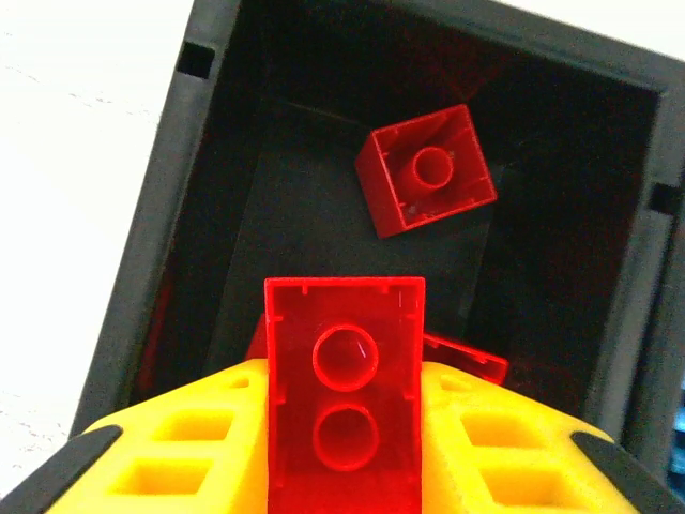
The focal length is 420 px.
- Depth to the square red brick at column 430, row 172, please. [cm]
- 14.0 cm, roughly.
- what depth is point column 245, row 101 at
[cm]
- The camera is 12.0 cm from point column 245, row 101.
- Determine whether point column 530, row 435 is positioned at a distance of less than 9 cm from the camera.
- yep
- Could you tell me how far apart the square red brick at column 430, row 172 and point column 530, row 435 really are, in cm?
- About 9.3 cm, straight-line.
